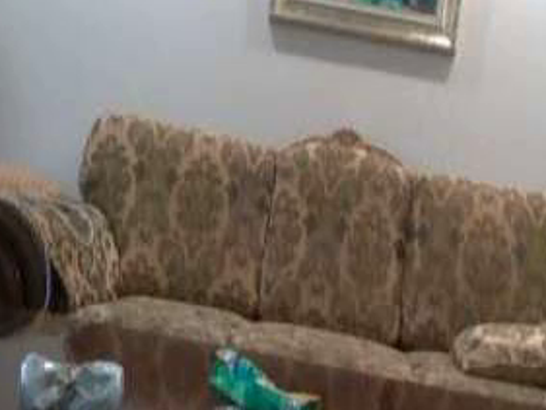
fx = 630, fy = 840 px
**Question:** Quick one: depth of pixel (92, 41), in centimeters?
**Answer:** Roughly 285.5 cm.

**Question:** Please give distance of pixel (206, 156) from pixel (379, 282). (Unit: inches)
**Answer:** Best guess: 30.3 in.

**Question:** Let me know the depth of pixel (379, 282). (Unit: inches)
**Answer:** 93.2 in from the camera.

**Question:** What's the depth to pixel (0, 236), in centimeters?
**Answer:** I'd estimate 191.1 cm.

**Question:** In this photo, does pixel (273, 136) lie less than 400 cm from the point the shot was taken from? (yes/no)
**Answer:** yes

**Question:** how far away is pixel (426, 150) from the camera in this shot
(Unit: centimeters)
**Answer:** The camera is 270.7 cm from pixel (426, 150).

